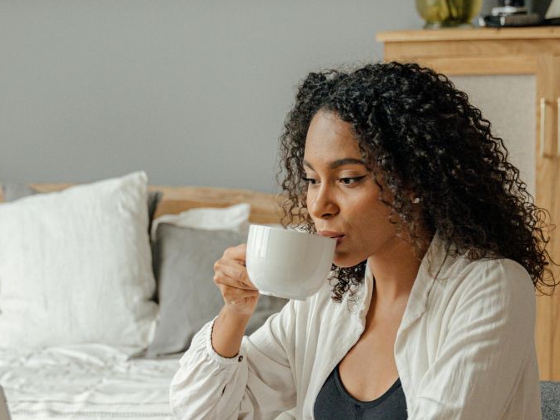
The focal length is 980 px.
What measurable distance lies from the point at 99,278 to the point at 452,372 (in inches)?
70.6

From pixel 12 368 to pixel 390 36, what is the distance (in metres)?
1.36

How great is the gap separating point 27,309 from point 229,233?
0.62m

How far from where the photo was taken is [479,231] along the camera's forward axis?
1330 mm

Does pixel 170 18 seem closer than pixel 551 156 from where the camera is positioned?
No

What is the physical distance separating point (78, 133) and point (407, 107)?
221 cm

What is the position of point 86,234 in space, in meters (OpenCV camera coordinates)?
(-0.56, 0.07, 2.86)

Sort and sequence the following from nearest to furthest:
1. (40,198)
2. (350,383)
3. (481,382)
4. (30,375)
(481,382) < (350,383) < (30,375) < (40,198)

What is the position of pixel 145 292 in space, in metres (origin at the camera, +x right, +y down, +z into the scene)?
(-0.39, 0.24, 2.85)

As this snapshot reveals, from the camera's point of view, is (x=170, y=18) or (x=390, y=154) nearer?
(x=390, y=154)

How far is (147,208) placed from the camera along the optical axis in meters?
3.03

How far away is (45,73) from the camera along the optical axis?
11.1ft

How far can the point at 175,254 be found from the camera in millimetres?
2865

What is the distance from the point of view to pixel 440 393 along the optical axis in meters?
1.15

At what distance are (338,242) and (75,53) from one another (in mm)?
2255

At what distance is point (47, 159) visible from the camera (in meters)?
3.41

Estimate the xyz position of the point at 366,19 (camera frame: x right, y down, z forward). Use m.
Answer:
(0.28, -0.61, 3.16)

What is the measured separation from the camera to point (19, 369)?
2593 mm

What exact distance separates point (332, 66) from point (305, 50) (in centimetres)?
11

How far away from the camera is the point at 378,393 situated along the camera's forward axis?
1344 mm

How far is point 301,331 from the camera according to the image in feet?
4.89

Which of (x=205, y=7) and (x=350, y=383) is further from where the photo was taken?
(x=205, y=7)

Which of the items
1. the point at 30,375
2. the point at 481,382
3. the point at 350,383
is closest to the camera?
the point at 481,382
